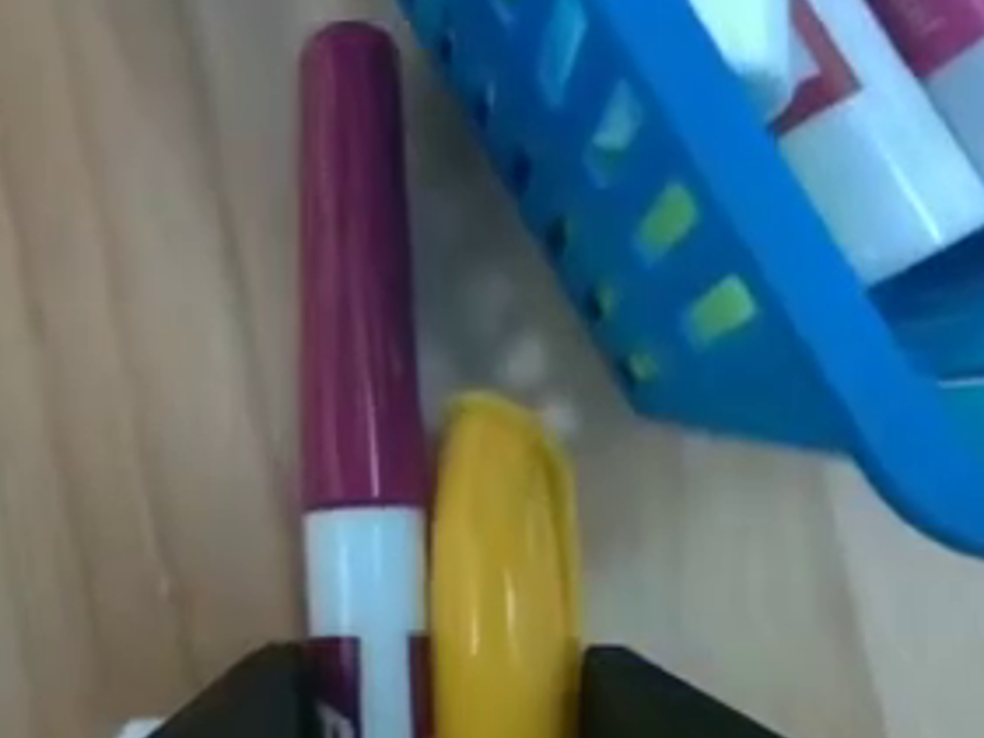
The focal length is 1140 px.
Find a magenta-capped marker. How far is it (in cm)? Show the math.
Pixel: (362, 341)
Edge pixels: (364, 26), (364, 505)
Size in pixels = 505 - 26 = 479 px
Actual size ≈ 4.5 cm
Depth = focal length · actual size / size in pixels = 1140 · 4.5 / 479 = 10.7 cm
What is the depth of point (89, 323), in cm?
10.9
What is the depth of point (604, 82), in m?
0.075
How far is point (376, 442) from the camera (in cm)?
10.0
